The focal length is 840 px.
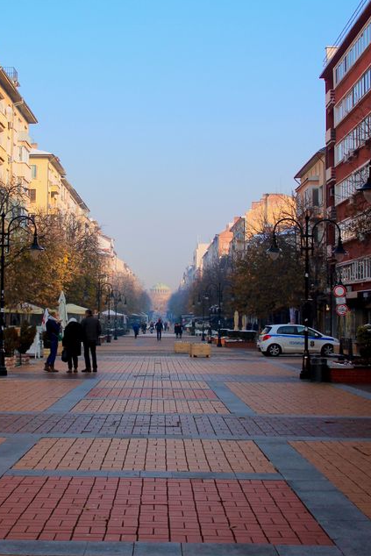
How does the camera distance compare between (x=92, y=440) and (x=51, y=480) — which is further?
(x=92, y=440)

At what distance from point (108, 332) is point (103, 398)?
52816 mm

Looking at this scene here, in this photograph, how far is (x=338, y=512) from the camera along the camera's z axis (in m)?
7.33

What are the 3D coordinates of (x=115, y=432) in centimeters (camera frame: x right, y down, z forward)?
(-99, 216, 1179)

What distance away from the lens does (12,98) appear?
2951 inches

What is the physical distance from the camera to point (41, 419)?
13.2 m

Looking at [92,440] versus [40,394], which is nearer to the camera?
[92,440]

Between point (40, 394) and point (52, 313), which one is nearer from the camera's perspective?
point (40, 394)

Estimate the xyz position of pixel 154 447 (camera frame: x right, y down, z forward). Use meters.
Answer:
(-0.39, 2.12, 10.57)

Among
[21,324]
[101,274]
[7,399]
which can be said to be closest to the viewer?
[7,399]

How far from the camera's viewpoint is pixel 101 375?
23.4 m

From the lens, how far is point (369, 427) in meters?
13.1

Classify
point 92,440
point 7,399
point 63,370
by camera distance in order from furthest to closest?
1. point 63,370
2. point 7,399
3. point 92,440

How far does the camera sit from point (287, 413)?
14.7 meters

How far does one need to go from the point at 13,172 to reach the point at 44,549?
70.5 m

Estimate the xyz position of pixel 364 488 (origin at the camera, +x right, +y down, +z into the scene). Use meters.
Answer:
(1.74, 2.05, 8.35)

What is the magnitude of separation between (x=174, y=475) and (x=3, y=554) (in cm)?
312

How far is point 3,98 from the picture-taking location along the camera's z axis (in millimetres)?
71720

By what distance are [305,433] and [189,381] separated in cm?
966

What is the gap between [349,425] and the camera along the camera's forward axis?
13239 mm

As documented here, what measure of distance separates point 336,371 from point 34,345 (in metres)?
15.2

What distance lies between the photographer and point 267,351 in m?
40.3

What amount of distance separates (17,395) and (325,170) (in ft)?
183
